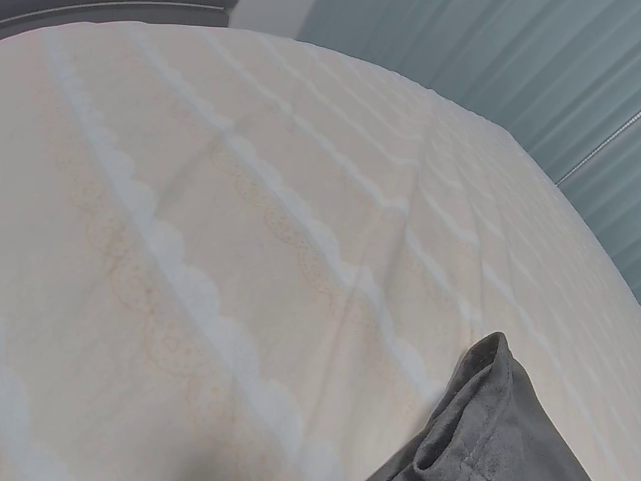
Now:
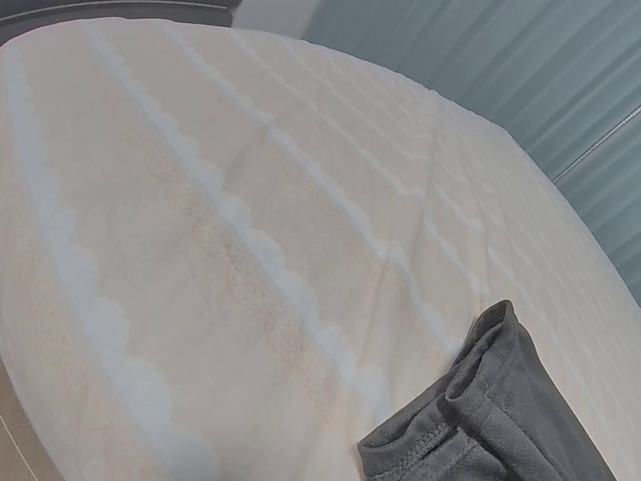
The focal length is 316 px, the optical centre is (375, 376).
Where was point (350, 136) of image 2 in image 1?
[326, 141]
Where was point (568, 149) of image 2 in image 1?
[572, 151]
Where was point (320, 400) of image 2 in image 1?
out of view
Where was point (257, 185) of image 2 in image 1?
[198, 207]
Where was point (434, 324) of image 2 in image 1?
[410, 366]
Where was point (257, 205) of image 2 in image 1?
[194, 233]
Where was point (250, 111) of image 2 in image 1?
[206, 118]
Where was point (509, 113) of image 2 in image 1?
[511, 114]
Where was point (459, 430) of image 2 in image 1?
out of view
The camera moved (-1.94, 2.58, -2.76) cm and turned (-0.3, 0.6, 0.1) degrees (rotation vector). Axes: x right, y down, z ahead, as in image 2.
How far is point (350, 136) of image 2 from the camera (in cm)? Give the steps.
Match in image 1: (326, 141)
Lens distortion: too large to triangulate
Estimated depth ≈ 23.9 cm
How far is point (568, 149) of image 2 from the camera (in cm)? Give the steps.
Match in image 1: (572, 151)
Lens distortion: too large to triangulate
Estimated depth ≈ 108.1 cm
